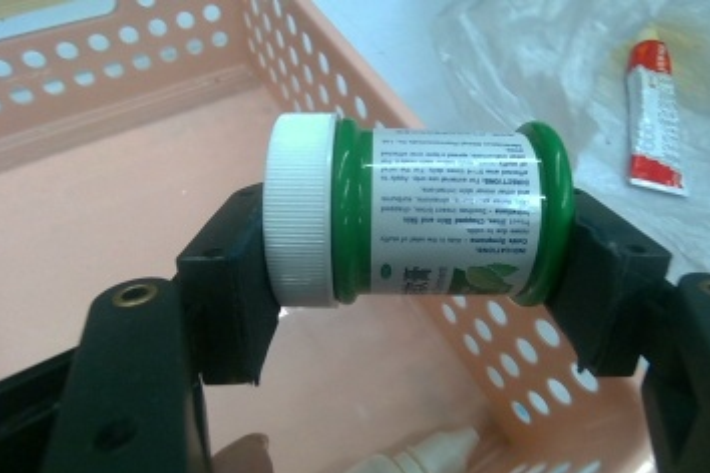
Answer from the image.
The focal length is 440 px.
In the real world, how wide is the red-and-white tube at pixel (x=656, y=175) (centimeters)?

Probably around 2.7 centimeters.

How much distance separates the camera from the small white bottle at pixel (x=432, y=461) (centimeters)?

Its depth is about 14.5 centimeters.

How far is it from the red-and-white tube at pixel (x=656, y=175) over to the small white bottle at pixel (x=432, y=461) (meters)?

Approximately 0.202 meters.

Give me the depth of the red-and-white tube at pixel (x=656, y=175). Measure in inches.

Around 9.6 inches.

